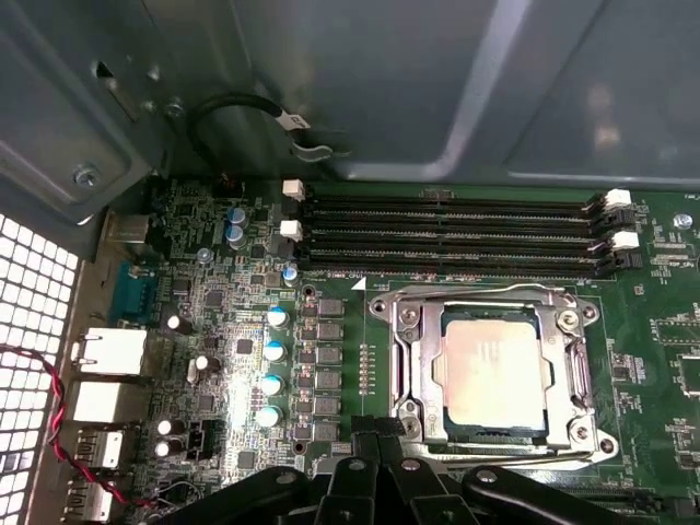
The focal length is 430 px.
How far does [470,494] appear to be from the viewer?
0.101m

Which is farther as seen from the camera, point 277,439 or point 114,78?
point 277,439

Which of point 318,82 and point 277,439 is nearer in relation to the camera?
point 318,82

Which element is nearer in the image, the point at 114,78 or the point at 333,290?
the point at 114,78

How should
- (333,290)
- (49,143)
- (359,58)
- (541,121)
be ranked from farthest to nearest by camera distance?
(333,290), (541,121), (359,58), (49,143)

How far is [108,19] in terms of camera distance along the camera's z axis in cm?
12.3

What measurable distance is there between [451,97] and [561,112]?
43mm

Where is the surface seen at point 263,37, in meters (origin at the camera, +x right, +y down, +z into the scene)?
(-0.028, -0.074, 0.139)

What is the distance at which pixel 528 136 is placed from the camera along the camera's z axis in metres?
0.178

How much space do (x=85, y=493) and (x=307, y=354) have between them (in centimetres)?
9.6

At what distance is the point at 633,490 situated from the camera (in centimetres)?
16.9

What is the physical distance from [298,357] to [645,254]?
0.556 ft

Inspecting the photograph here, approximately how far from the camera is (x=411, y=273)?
0.200 meters

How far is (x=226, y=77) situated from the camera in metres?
0.154

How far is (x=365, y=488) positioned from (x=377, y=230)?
0.429 feet

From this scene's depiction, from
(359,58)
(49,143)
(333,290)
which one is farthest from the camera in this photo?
(333,290)

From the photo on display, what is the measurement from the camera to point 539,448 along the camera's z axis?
6.79 inches

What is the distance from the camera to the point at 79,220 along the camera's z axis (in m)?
0.159

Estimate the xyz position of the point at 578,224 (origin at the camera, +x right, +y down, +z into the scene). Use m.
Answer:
(0.107, -0.020, 0.201)

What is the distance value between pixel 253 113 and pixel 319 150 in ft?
0.114

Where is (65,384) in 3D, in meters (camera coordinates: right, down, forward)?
(-0.103, 0.042, 0.154)

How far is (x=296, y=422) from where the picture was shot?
0.180 m

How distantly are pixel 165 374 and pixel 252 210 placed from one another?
0.276ft
